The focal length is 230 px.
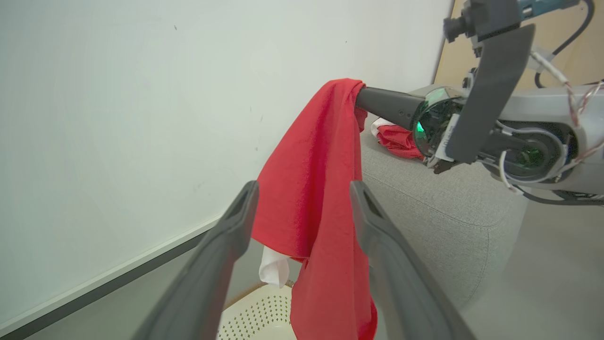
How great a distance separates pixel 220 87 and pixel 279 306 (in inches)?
21.44

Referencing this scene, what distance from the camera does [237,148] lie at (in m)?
0.675

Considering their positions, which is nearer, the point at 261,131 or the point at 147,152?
the point at 147,152

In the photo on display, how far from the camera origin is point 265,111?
0.689m

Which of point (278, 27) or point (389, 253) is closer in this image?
point (389, 253)

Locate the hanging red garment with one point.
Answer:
(311, 198)

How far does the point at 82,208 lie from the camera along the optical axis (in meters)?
0.470

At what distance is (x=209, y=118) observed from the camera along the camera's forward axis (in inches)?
23.01

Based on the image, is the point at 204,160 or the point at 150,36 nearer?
the point at 150,36

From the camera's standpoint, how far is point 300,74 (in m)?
0.718

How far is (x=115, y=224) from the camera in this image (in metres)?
0.530

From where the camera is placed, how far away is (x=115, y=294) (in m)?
0.571

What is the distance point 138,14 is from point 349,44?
0.640m

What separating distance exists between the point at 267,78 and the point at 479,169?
0.570m

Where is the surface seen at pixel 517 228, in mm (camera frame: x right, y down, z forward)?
(414, 94, 423)

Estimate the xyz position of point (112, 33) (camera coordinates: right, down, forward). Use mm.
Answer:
(-350, -268, 394)

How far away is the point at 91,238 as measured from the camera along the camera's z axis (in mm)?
505

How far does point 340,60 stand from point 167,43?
561mm
